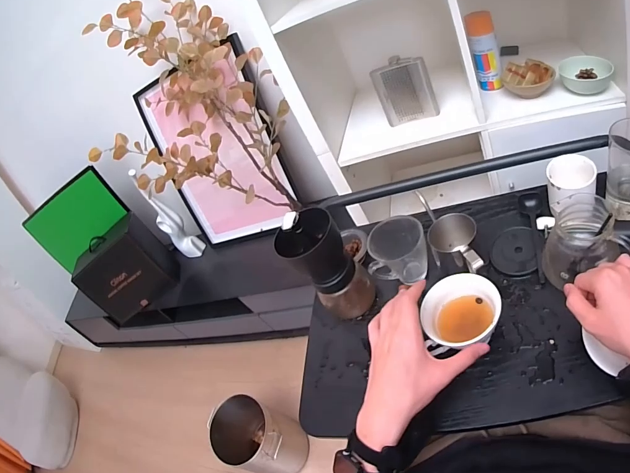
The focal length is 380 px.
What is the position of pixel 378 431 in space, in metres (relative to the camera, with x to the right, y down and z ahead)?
(0.054, 0.205, 0.363)

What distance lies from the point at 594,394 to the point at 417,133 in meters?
0.671

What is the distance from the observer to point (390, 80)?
79.5cm

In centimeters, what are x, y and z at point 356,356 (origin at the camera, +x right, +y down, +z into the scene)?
(5.6, 18.2, 56.1)

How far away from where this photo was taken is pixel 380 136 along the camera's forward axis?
0.895m

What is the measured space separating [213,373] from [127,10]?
147.7 centimetres

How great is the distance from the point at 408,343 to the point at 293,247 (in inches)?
8.62

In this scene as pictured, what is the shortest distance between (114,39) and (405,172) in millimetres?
1113

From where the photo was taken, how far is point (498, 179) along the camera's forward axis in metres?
0.837

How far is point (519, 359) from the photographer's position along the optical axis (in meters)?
0.421

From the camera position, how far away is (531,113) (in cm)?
71.5

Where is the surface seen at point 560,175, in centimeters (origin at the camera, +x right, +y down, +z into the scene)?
(36.4, -9.3, 48.2)

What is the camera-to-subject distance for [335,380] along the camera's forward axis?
21.51 inches

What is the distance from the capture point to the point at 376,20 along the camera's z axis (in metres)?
1.090

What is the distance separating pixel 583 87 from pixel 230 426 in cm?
140.3

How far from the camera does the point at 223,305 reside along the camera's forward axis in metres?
1.581

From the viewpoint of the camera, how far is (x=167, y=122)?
126.7cm
